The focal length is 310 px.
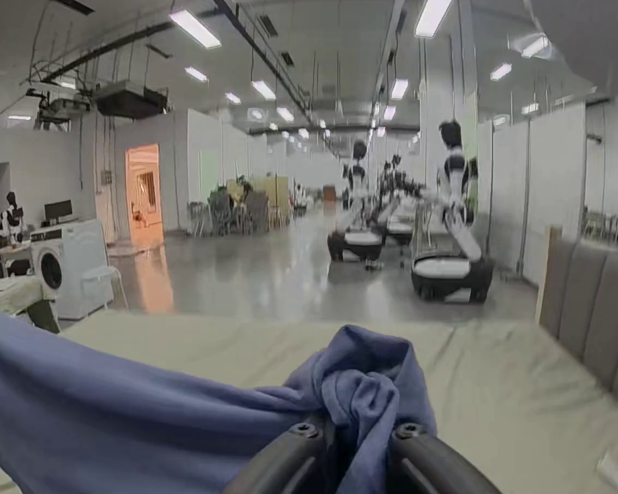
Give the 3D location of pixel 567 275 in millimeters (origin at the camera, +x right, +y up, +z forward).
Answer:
(837, -70, 771)

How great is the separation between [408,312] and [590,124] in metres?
9.791

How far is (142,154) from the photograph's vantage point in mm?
7736

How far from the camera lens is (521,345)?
813 millimetres

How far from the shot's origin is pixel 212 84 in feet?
26.850

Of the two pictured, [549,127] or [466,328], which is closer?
[466,328]

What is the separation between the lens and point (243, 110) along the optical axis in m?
8.535

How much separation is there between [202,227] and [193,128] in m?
2.521

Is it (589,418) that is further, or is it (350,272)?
(350,272)

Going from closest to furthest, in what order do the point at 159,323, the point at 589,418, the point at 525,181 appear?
1. the point at 589,418
2. the point at 159,323
3. the point at 525,181

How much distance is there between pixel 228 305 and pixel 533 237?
3218 millimetres

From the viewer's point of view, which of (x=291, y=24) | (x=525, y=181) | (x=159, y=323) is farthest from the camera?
(x=291, y=24)

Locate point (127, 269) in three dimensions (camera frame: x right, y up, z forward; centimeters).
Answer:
(-297.0, -28.0, 458.0)

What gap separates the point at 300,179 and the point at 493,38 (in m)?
6.235

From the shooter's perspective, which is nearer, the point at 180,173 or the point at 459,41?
the point at 459,41

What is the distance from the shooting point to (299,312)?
2.598m

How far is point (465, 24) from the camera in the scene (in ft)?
16.283

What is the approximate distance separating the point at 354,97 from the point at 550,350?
30.325ft

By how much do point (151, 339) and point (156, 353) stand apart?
124mm

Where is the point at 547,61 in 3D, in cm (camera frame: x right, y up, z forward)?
(601.0, 527.2, 570.3)

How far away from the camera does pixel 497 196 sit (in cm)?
364.2

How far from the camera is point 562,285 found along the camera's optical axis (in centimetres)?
80.3

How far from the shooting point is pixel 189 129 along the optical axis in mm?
7104
